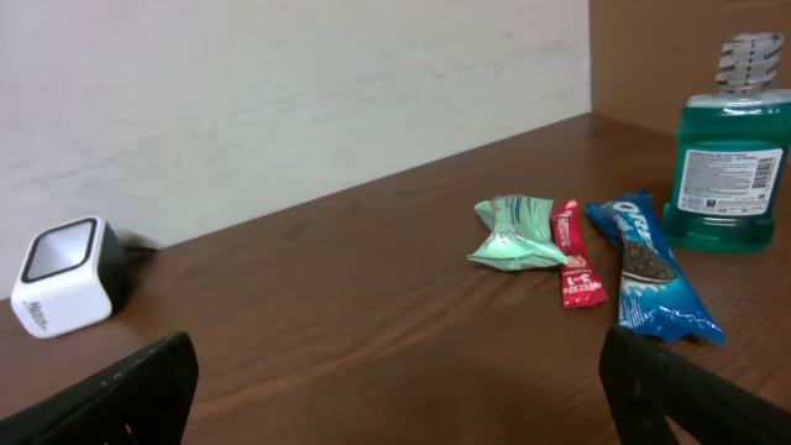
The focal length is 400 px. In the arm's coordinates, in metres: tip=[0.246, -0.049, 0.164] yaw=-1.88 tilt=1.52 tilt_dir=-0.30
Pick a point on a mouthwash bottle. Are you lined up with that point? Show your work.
Mouthwash bottle: pixel (728, 147)
Going straight down, the gripper lands: below the picture
Gap right in the picture ≈ 0.247 m
Gap up in the picture ≈ 0.231 m
Picture right, in the arm's axes = (cos(yaw), sin(yaw)) = (cos(-1.88), sin(-1.88)) = (-0.304, -0.953)
Picture up, in the arm's axes = (-sin(yaw), cos(yaw)) = (0.953, -0.304)
Move = gap right * picture right + gap up * picture up = 0.247 * (-0.304, -0.953) + 0.231 * (0.953, -0.304) = (0.145, -0.306) m
Goal = tip + move = (0.246, -0.049) + (0.145, -0.306) = (0.391, -0.355) m
Distance to move = sqrt(0.145^2 + (-0.306)^2) = 0.339 m
Lined up (within 0.02 m)? 0.339 >= 0.02, so no
